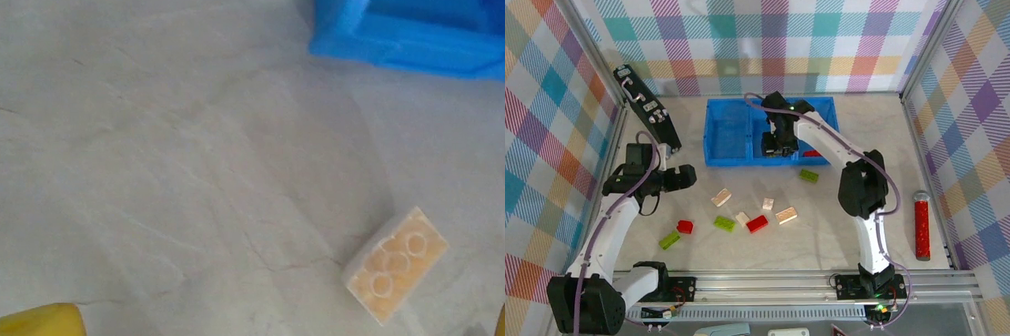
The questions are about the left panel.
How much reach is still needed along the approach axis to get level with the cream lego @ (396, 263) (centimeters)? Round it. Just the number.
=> 13
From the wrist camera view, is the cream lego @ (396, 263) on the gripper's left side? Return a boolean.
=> false
